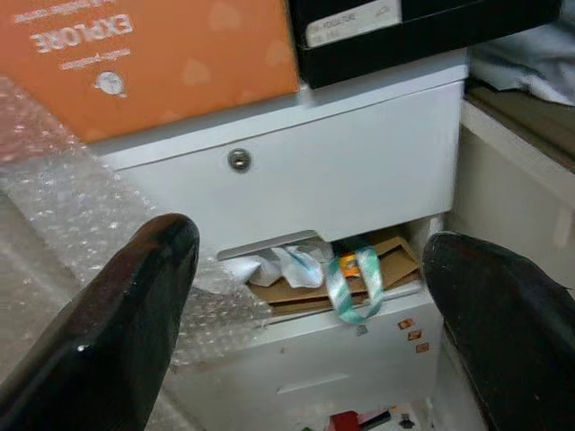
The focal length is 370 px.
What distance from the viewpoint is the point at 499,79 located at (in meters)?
0.356

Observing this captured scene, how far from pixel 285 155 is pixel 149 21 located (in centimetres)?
14.6

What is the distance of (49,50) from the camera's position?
0.804 ft

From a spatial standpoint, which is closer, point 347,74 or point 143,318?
point 143,318

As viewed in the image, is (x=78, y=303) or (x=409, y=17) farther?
(x=409, y=17)

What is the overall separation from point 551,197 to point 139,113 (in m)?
0.309

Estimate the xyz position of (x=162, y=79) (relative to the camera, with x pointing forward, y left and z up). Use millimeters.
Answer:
(268, 93, 101)

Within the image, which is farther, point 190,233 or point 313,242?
point 313,242

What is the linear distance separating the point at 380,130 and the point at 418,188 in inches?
3.33

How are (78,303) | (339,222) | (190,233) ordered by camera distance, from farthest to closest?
(339,222) → (190,233) → (78,303)

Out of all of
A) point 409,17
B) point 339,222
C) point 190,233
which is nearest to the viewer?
point 190,233

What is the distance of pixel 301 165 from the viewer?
338mm

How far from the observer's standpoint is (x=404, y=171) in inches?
14.22

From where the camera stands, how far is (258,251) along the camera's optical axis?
398 mm

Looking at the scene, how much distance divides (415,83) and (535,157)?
11.1 cm

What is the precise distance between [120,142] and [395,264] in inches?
13.00

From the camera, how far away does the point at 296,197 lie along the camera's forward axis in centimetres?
36.0

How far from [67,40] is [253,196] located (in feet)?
0.608

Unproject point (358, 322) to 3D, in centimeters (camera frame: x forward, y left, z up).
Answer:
(48.5, -9.2, -14.2)

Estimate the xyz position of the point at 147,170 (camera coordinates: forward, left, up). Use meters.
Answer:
(0.311, 0.121, 0.039)

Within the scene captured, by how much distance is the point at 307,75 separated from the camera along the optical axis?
28.3 cm

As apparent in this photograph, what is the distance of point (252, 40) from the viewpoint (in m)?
0.262

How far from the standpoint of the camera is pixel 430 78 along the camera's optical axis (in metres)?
0.307
